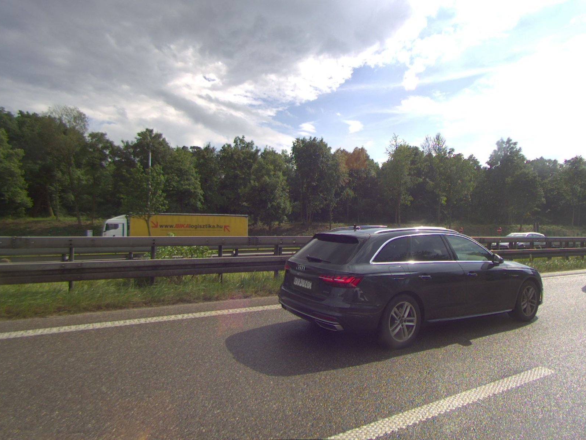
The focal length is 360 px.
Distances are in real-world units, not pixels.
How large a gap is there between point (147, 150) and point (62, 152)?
14489 millimetres

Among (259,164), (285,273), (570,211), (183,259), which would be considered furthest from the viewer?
(570,211)

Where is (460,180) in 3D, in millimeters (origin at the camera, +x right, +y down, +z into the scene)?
(29155, -6550, 61663)

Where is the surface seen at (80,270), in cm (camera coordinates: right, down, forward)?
(-355, 81, 620)

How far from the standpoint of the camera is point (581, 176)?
7424 centimetres

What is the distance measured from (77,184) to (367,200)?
172ft

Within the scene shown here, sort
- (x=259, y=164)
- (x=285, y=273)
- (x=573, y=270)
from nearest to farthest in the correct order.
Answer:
(x=285, y=273) → (x=573, y=270) → (x=259, y=164)

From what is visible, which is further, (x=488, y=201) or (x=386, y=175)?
(x=488, y=201)

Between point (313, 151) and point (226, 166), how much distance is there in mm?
14725

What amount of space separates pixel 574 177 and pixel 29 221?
102 metres

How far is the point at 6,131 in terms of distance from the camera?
55510 millimetres

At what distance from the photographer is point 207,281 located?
7.11m

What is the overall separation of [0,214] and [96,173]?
1513 cm

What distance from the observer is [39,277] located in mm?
5935

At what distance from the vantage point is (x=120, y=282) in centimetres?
708

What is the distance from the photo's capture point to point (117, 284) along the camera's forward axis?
6809 mm

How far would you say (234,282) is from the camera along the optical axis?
24.2ft

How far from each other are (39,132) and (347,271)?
213ft

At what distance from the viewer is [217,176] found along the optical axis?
193 feet

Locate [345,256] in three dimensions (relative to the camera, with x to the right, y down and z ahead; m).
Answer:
(0.61, 0.41, 4.16)

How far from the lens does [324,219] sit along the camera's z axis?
7394 centimetres

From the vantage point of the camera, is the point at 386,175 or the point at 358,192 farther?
the point at 358,192
